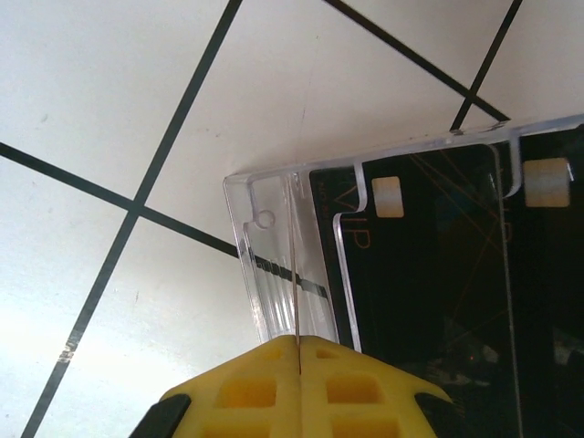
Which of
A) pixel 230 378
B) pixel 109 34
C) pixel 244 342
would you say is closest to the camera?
pixel 230 378

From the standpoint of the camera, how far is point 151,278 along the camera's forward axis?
13.2 centimetres

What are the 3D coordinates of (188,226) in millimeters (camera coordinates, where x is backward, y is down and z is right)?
(-132, 1, -38)

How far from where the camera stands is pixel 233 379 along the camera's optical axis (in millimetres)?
70

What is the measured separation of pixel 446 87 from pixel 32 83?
15.2 centimetres

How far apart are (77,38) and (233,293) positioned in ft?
0.334

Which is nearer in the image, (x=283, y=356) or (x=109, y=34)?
(x=283, y=356)

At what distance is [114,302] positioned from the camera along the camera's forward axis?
0.130 meters

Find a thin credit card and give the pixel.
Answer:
[420, 265]

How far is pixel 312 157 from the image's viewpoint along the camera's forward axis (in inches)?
5.49

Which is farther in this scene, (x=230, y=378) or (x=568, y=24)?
(x=568, y=24)

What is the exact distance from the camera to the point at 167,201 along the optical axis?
129 millimetres

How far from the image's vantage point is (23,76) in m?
0.114

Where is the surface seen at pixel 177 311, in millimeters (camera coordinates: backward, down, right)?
(-136, 34, -43)

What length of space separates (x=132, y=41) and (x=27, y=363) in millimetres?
118

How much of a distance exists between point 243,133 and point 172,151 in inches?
1.03

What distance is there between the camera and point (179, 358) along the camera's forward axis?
0.138 meters

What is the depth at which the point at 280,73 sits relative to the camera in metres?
0.132

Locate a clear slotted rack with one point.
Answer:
(275, 265)
